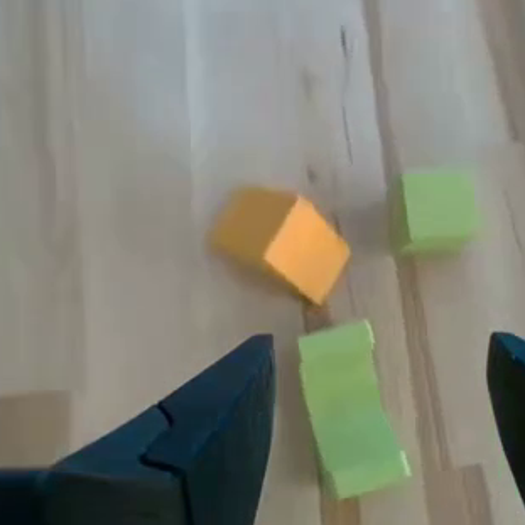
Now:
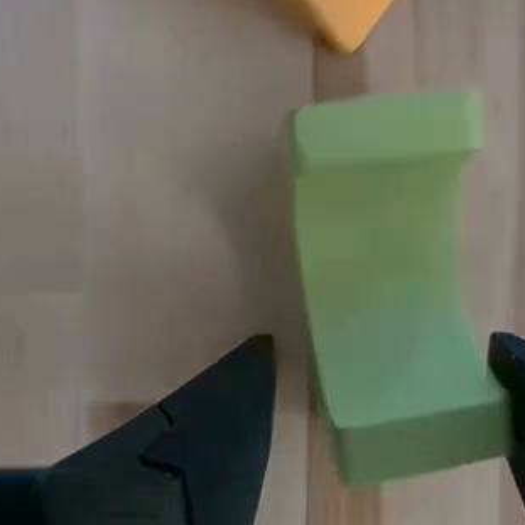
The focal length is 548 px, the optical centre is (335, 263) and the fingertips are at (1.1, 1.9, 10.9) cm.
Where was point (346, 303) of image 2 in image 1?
[328, 417]
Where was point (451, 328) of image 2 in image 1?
[380, 425]
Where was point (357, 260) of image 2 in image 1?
[331, 398]
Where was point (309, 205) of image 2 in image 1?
[307, 376]
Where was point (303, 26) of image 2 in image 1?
[294, 296]
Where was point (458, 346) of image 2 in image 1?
[384, 431]
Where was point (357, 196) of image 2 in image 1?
[327, 371]
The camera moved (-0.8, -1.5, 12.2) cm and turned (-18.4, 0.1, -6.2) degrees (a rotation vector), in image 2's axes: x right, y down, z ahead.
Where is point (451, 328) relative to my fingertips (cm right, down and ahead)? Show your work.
Same point in image 1: (380, 425)
Lens distortion: small
Without the rotation = (380, 425) rotated by (18.4, -0.1, 6.2) degrees = (369, 248)
Shift in x = 369 - 451 = -82 px
Pixels from centre = 369 - 335 = 34 px
Depth = (focal length · move right - pixels from centre · move ahead) / shift = (548 · (-0.8) - 34 · 12.2) / (-82) = (-438.4 - 414.8) / (-82) = -853.2 / (-82) = 10.4 cm
Right of the camera = (x - centre x) · depth / focal length = (451 - 335) · 10.4 / 548 = 2.2 cm
Down from the camera = (y - centre y) · depth / focal length = (328 - 263) · 10.4 / 548 = 1.2 cm
Offset = (right, down, depth) - fingertips = (2.2, 1.2, 10.4) - (1.1, 1.9, 10.9) = (1.1, -0.7, -0.5) cm
Would the fingertips close on that exact spot? yes
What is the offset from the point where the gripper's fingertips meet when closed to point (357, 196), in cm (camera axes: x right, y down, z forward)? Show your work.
Same point in image 1: (327, 371)
Lens distortion: small
Without the rotation = (327, 371) rotated by (18.4, -0.1, 6.2) degrees = (324, 192)
Shift in x = 324 - 357 = -33 px
Pixels from centre = 324 - 335 = -11 px
Depth = (focal length · move right - pixels from centre · move ahead) / shift = (548 · (-0.8) - (-11) · 12.2) / (-33) = (-438.4 - (-134.2)) / (-33) = -304.2 / (-33) = 9.2 cm
Right of the camera = (x - centre x) · depth / focal length = (357 - 335) · 9.2 / 548 = 0.4 cm
Down from the camera = (y - centre y) · depth / focal length = (196 - 263) · 9.2 / 548 = -1.1 cm
Offset = (right, down, depth) - fingertips = (0.4, -1.1, 9.2) - (1.1, 1.9, 10.9) = (-0.7, -3.0, -1.7) cm
Would the fingertips close on that exact spot? no
